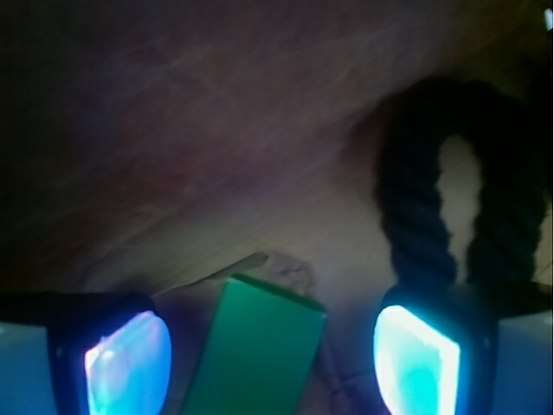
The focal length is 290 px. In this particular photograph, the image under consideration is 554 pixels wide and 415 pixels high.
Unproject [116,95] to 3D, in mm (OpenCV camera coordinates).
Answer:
(-49, -39, 92)

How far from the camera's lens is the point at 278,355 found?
78 mm

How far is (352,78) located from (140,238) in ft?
0.296

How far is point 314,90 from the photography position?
94 mm

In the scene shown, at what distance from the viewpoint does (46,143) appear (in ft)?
0.304

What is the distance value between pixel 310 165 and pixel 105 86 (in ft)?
0.243

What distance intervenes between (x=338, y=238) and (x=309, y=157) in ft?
0.095

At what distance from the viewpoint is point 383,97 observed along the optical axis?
3.87 inches

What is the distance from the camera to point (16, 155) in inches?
3.64

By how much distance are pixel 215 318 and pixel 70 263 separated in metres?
0.056

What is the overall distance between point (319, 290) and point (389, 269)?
0.080 ft

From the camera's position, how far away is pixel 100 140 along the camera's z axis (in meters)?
0.093

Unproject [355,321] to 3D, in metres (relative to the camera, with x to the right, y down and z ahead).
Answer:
(0.030, 0.036, 0.091)

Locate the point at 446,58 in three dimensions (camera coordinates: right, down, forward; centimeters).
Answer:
(6.6, -5.6, 9.7)

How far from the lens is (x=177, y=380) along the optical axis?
90mm

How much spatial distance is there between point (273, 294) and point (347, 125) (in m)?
0.062

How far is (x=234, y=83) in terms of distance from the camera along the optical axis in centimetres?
9.2

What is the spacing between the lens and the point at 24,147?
9.2 centimetres
